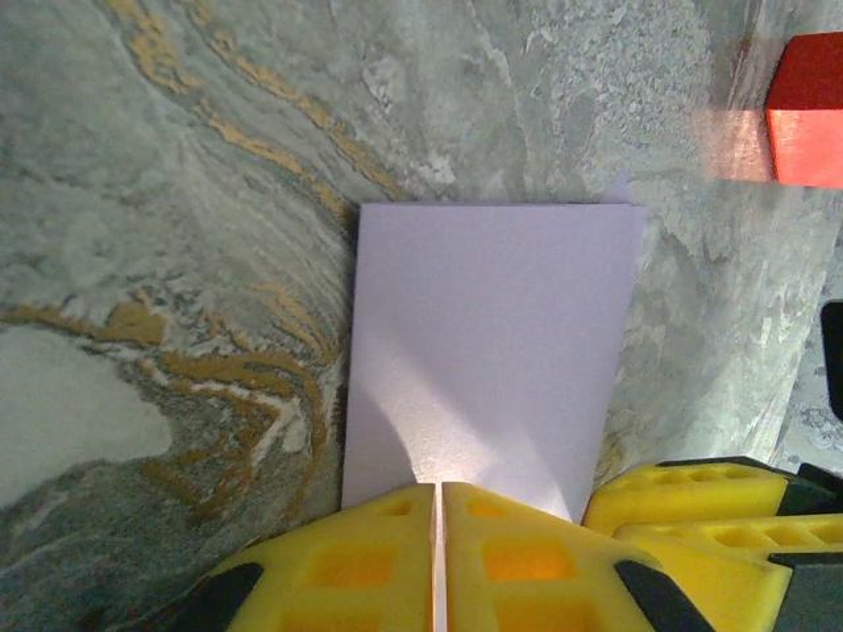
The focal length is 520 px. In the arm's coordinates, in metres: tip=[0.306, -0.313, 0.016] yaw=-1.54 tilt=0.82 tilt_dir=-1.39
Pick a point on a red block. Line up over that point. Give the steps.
Red block: pixel (806, 92)
Where the gripper would land: (422, 503)
Offset right in the image ≈ 0.180 m
Offset up in the image ≈ 0.077 m
Image right, in the arm's axes = (cos(yaw), sin(yaw)) = (cos(-1.54), sin(-1.54)) = (0.031, -1.000)
Image up, in the arm's axes = (-sin(yaw), cos(yaw)) = (1.000, 0.031)
Move = offset right × image right + offset up × image up = 0.180 × (0.031, -1.000) + 0.077 × (1.000, 0.031) = (0.083, -0.178) m
Goal = tip + move = (0.306, -0.313) + (0.083, -0.178) = (0.389, -0.491) m
Distance to move = √(0.083² + (-0.178)²) = 0.196 m
Lined up before moving (within 0.02 m)? 0.196 ≥ 0.02, so no
